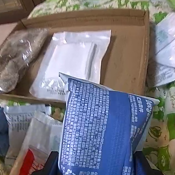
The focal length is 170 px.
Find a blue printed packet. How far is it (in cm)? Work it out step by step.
Location: (100, 145)
Edge pixels: (59, 149), (133, 162)
Apparent span = sqrt((133 - 59)**2 + (162 - 149)**2) = 75 px
Physical span ~ 4.7 cm
Depth = focal length * physical span / apparent span = 170 * 4.7 / 75 = 10.7 cm
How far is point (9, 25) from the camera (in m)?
1.454
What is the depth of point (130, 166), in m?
0.103
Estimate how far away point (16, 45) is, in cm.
30.2
